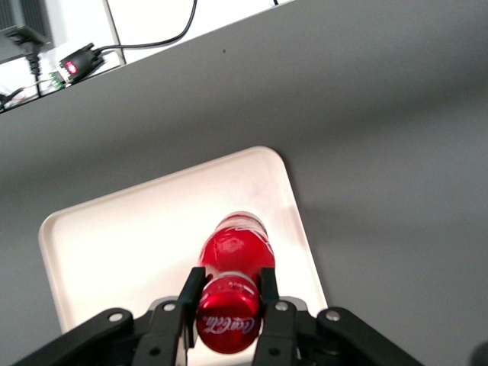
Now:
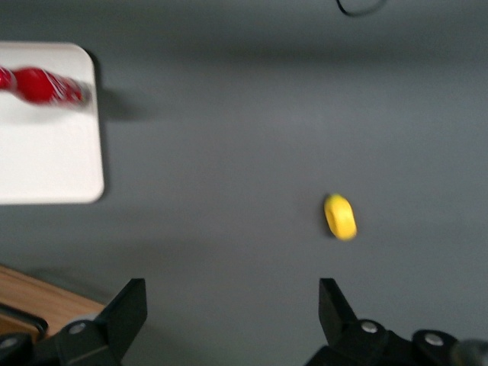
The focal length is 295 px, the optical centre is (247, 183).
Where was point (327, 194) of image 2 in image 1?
out of view
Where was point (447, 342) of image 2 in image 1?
on the gripper
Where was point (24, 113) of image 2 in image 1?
hidden
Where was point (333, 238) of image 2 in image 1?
out of view
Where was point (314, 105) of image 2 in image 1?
out of view
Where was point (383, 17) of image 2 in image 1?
out of view
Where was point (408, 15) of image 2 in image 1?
out of view
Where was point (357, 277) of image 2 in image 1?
out of view
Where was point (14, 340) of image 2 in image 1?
on the gripper
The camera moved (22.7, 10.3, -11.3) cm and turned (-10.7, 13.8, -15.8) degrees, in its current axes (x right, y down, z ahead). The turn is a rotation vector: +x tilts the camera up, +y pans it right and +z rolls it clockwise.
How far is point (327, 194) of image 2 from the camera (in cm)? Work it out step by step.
Same point in image 1: out of view, so can't triangulate
Estimated depth ≈ 56.6 cm
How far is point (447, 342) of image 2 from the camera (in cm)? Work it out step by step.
Same point in image 1: it moves with the camera, so can't triangulate
Estimated depth ≈ 8.6 cm
